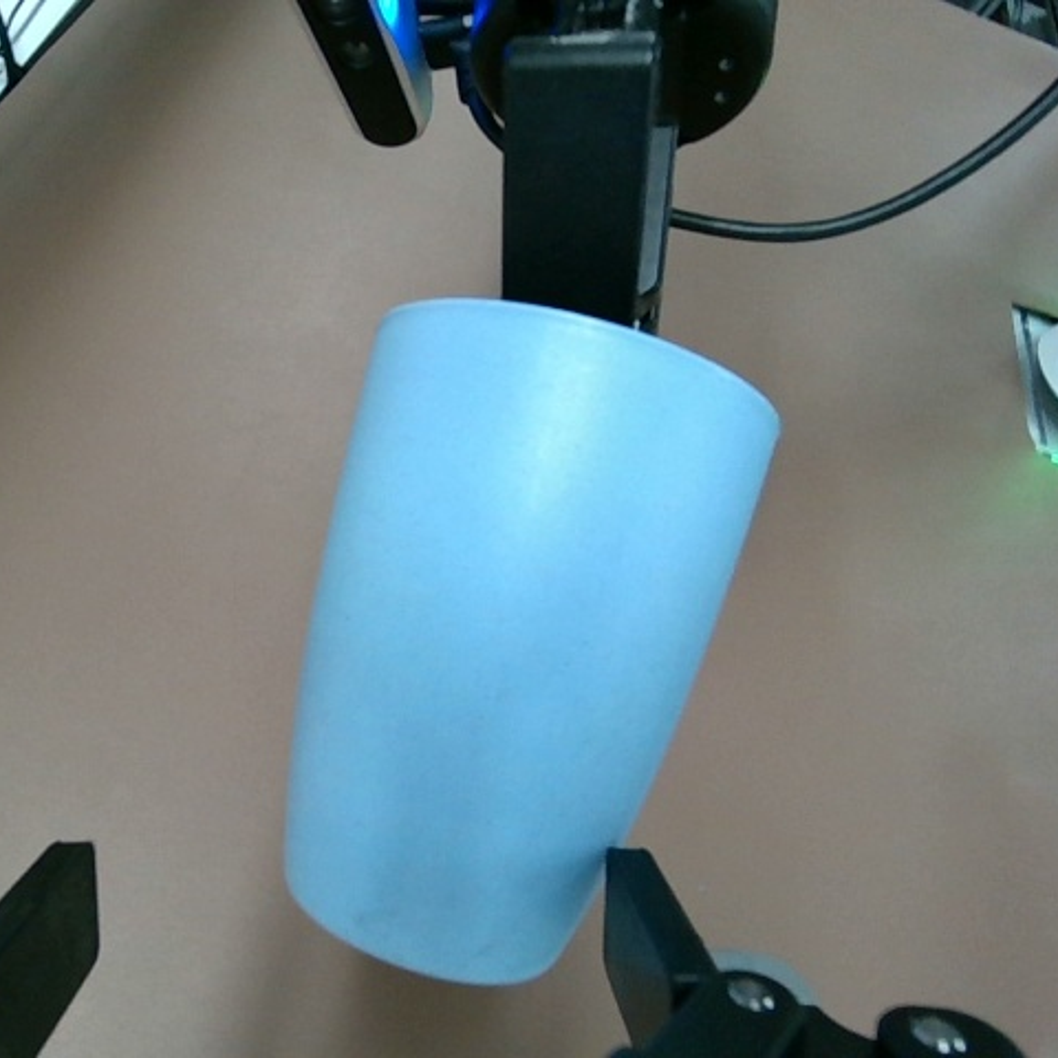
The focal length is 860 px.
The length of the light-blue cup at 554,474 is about 11 centimeters.
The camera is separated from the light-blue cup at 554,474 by 13 centimeters.
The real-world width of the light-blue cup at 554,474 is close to 7 centimeters.
